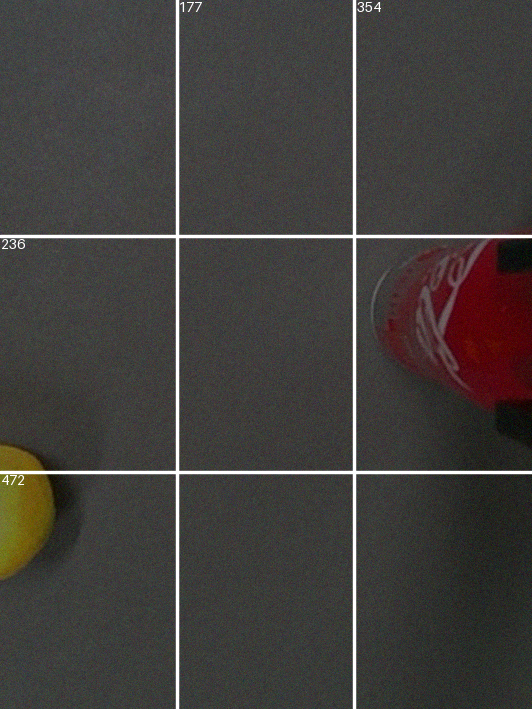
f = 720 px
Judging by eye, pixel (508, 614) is 12.1 inches from the camera.
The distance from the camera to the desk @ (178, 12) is 11.3 inches.
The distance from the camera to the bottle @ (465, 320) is 6.6 inches.
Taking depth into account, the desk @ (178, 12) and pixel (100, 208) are 3.4 inches apart.
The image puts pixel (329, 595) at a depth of 12.0 inches.
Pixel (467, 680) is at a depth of 12.2 inches.
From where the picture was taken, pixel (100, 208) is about 11.5 inches away.
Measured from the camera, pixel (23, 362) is 11.6 inches away.
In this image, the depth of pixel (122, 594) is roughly 11.9 inches.
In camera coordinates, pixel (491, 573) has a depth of 12.1 inches.
